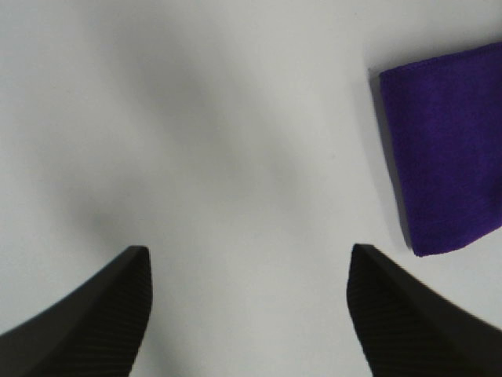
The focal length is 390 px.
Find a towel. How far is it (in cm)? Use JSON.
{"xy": [446, 149], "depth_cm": 26.7}
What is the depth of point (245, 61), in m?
0.252
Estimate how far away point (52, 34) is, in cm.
23.0
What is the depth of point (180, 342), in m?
0.243
